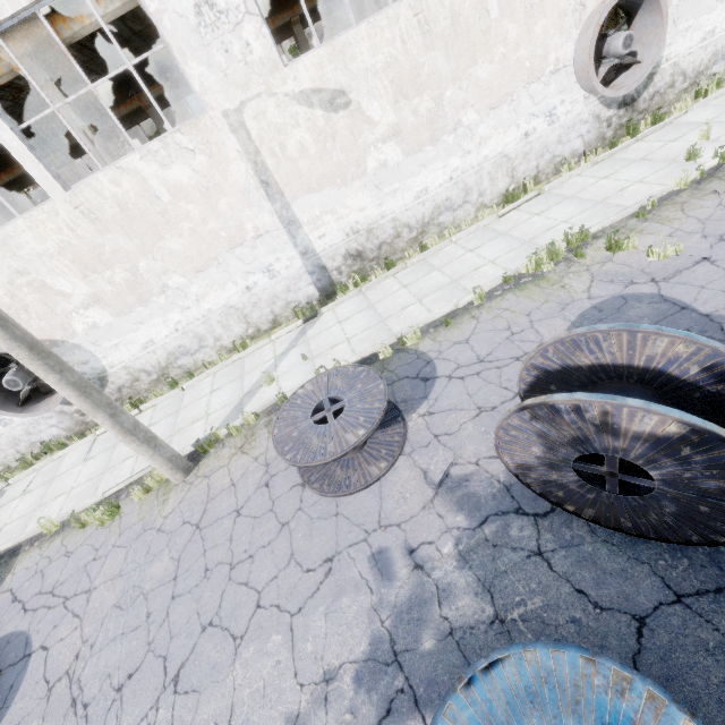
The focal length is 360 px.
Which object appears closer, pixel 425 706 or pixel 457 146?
pixel 425 706

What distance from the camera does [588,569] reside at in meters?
3.70

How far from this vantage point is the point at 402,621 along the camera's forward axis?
4.04m

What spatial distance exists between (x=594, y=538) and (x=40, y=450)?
14680 millimetres

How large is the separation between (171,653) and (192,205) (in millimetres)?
9027

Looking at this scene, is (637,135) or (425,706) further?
(637,135)

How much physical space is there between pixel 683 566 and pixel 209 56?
37.4 ft

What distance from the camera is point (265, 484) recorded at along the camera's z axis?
21.3 feet

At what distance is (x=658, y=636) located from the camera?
10.3 feet

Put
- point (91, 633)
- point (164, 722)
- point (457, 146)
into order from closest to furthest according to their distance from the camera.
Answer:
point (164, 722), point (91, 633), point (457, 146)

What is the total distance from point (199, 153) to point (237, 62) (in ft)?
6.73

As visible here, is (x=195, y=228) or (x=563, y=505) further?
(x=195, y=228)

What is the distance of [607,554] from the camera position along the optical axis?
3.72m

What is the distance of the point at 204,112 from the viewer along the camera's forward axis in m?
8.31

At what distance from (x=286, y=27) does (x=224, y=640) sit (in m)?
28.9

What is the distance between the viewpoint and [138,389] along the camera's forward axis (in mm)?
11164

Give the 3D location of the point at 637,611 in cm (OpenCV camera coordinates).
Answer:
(252, 228, 332)

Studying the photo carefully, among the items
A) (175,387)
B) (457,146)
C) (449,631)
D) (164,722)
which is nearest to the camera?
(449,631)

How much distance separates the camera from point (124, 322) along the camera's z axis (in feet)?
33.0

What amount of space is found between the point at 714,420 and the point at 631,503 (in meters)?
1.04

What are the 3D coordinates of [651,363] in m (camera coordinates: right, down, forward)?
(2.56, 0.01, 3.20)

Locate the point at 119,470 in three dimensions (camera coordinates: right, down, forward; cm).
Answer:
(-598, 266, 891)

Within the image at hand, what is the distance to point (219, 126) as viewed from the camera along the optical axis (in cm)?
838
